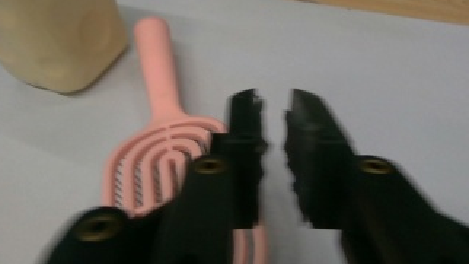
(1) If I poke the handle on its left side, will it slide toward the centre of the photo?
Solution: yes
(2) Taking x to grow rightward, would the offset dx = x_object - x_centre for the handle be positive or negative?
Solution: negative
